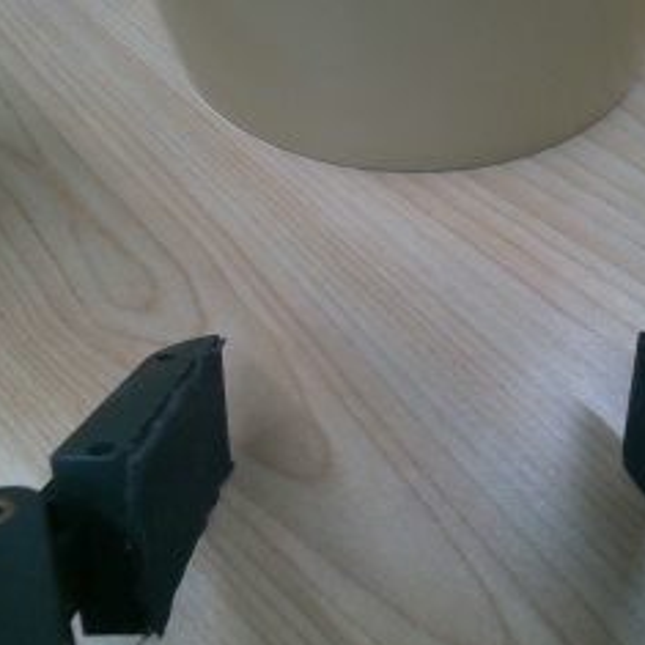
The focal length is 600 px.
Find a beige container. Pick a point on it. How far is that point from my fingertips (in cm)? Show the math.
Where the fingertips would meet: at (422, 363), depth ≈ 11.2 cm
Beige container: at (374, 83), depth ≈ 11.9 cm
Forward = object depth − fingertip depth = 11.9 − 11.2 = 0.7 cm
Right of the fingertips ≈ -0.9 cm
Down from the fingertips ≈ -5.6 cm
Straight-line distance = √(forward² + right² + down²) = √(0.7² + (-0.9)² + (-5.6)²) = 5.7 cm
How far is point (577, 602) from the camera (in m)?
0.09
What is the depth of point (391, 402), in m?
0.11
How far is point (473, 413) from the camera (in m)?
0.11
